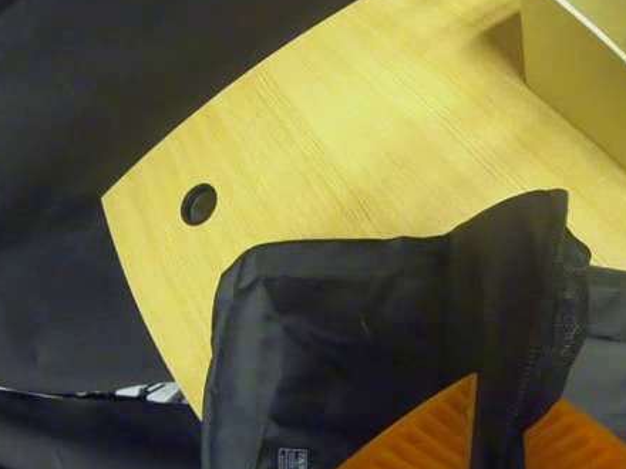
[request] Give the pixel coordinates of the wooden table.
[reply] (372, 98)
